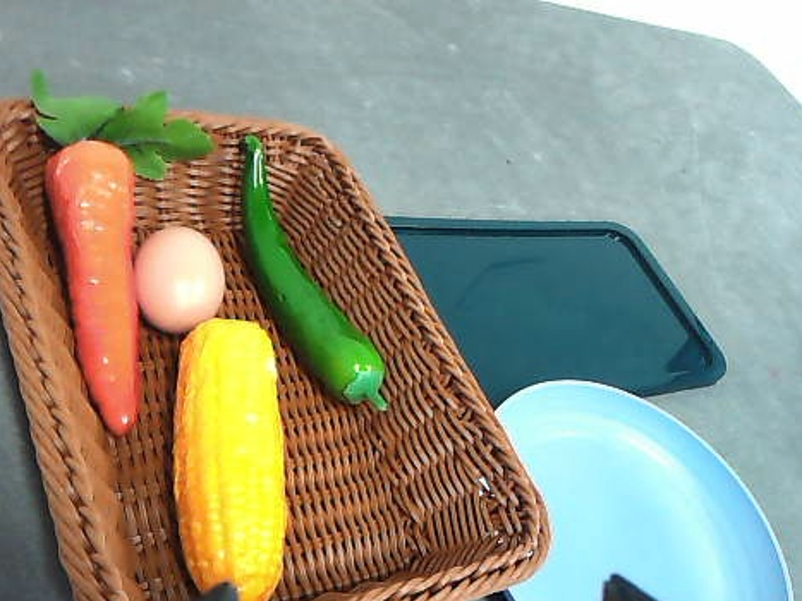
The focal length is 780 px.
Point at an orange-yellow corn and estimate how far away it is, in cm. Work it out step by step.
Location: (230, 461)
Opposite edges: (174, 469), (284, 469)
Size in pixels = 284 - 174 = 110 px
True size ≈ 4.4 cm
Distance from the camera = focal length · true size / size in pixels = 780 · 4.4 / 110 = 31.2 cm
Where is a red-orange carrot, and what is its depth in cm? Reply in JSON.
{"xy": [98, 277], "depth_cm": 35.0}
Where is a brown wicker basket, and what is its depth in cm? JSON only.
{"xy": [428, 498], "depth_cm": 38.2}
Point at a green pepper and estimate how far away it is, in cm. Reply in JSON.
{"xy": [304, 308], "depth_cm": 40.4}
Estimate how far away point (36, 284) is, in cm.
32.4
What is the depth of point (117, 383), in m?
0.338
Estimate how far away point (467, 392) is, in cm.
38.0
